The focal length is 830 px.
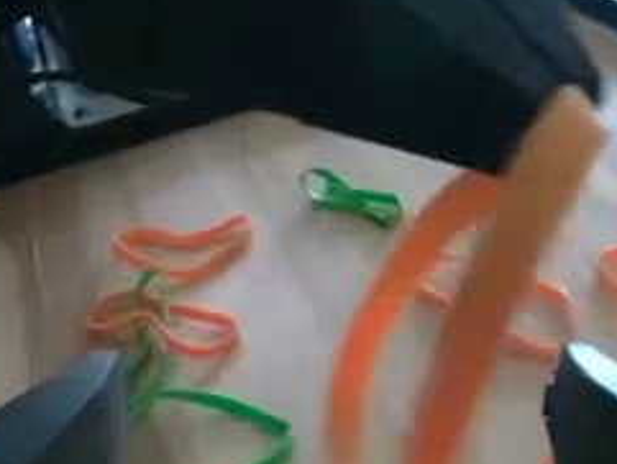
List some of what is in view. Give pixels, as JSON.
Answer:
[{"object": "orange rubber band", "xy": [436, 383]}]

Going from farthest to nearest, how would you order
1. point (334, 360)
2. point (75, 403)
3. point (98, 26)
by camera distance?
1. point (334, 360)
2. point (98, 26)
3. point (75, 403)

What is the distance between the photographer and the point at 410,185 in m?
0.412

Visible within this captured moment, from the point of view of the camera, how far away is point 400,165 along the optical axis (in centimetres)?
42.9

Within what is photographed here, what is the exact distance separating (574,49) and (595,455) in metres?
0.044

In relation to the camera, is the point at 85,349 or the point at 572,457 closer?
the point at 572,457

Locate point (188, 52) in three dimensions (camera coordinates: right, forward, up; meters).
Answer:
(-0.018, 0.120, 0.026)

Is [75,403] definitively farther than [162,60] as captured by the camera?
No

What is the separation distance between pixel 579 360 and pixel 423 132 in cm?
3.3

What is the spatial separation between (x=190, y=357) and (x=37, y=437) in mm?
259

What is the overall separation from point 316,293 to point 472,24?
269mm

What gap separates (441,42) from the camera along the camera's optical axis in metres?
0.089

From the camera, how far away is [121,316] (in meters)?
0.356

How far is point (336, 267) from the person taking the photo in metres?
0.366

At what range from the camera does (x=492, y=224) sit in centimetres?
9.3

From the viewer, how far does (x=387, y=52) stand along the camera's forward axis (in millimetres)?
94

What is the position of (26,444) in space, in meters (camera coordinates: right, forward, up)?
(-0.026, 0.074, -0.019)

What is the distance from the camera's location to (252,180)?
43.6 cm
